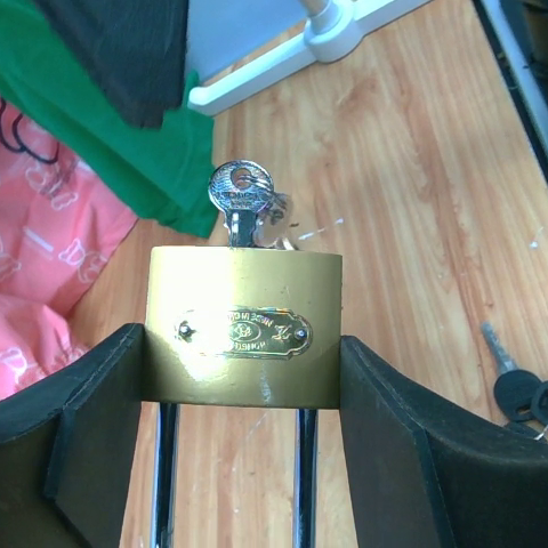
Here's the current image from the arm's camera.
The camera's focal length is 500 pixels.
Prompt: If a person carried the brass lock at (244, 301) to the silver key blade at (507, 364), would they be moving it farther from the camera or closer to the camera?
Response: farther

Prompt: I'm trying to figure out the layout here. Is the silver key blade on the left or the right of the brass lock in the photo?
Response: right

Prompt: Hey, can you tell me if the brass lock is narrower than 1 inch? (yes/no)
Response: no

